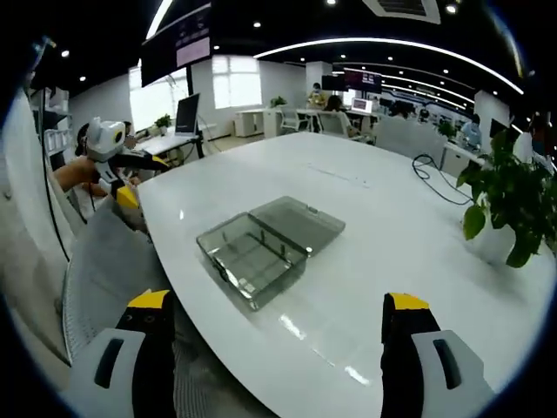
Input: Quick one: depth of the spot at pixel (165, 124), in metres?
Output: The distance from the camera to the spot at pixel (165, 124) is 2.477 metres.
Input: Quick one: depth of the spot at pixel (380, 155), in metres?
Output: The distance from the camera to the spot at pixel (380, 155) is 0.836 metres.
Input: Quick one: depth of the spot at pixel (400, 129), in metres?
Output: The distance from the camera to the spot at pixel (400, 129) is 0.857 metres.
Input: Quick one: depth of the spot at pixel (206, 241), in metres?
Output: The distance from the camera to the spot at pixel (206, 241) is 0.316 metres.
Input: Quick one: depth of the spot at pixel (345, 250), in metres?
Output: The distance from the camera to the spot at pixel (345, 250) is 0.329 metres.
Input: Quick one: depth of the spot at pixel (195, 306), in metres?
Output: The distance from the camera to the spot at pixel (195, 306) is 0.240 metres.
